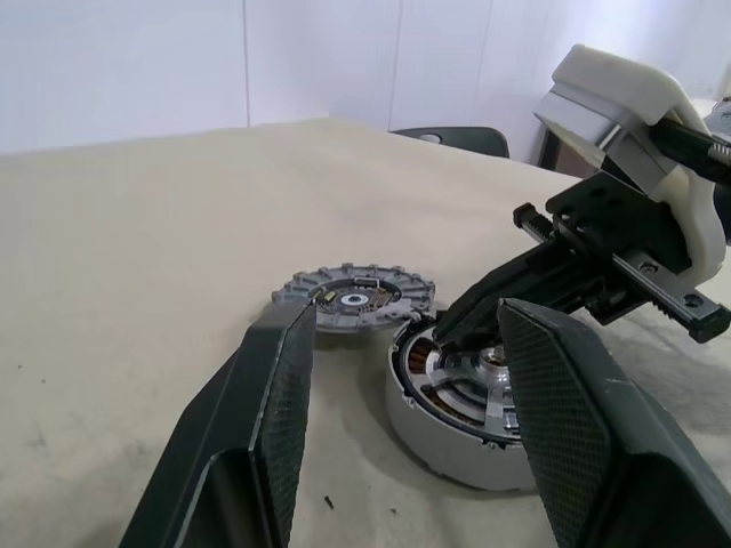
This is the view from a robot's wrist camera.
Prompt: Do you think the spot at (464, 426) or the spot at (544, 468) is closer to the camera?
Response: I'd say the spot at (544, 468).

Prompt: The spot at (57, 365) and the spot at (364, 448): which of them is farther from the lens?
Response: The spot at (57, 365) is farther.

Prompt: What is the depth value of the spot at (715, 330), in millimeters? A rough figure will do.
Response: Maybe 153 mm.

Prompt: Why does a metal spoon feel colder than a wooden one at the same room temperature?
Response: Metal conducts heat away from your hand faster than wood does.

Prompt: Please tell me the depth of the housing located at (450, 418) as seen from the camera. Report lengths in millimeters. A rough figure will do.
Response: I'd say 165 mm.

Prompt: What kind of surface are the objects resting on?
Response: A light beige tabletop

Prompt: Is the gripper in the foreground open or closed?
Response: Open

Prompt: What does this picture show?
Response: Two black gripper fingers point toward an opened round motor-like device and a grey disc with a notched edge on a beige table, while another black and white gripper reaches in from the right.

